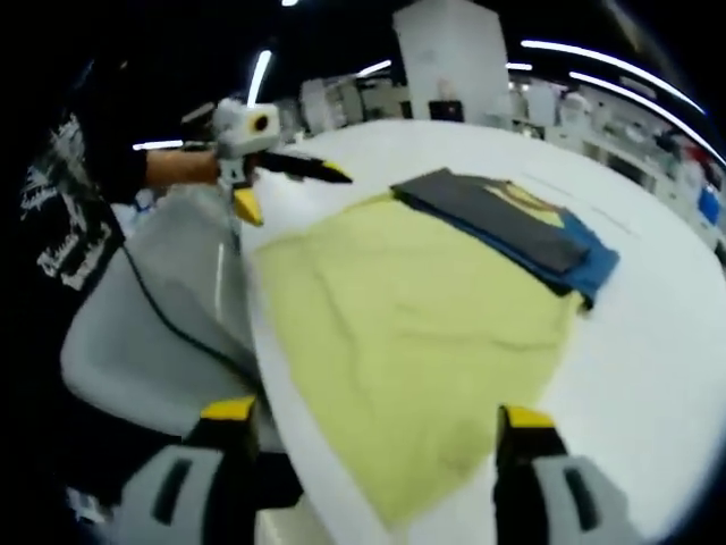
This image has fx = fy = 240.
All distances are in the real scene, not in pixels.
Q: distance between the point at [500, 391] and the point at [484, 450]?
1.7 inches
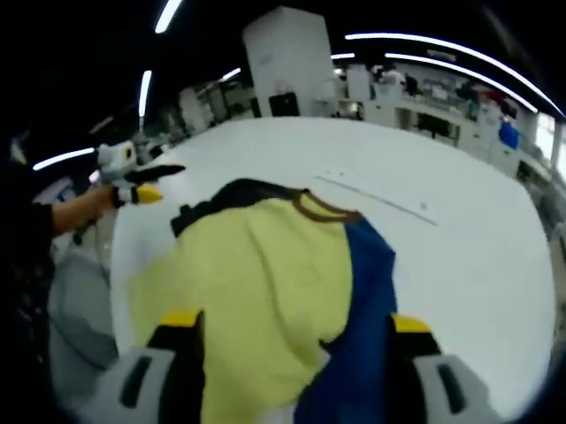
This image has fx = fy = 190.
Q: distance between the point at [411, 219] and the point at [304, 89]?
108.9 inches
